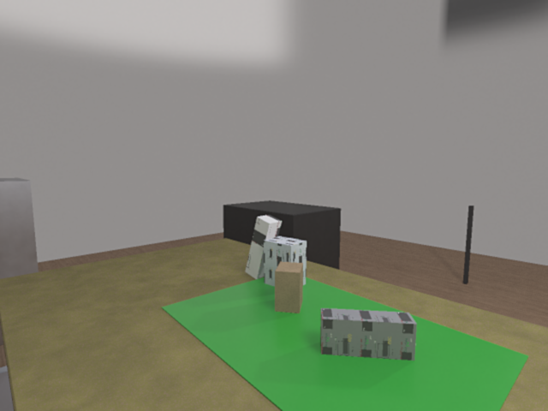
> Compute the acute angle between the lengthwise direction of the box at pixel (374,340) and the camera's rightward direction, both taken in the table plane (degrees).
around 7°
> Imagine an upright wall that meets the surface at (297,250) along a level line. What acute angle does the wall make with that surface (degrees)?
around 0°
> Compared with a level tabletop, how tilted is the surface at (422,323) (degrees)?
around 2°
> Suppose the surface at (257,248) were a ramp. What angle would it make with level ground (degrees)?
around 90°
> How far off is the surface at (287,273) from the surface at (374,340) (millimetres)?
around 217 mm
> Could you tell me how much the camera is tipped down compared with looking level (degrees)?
around 7°
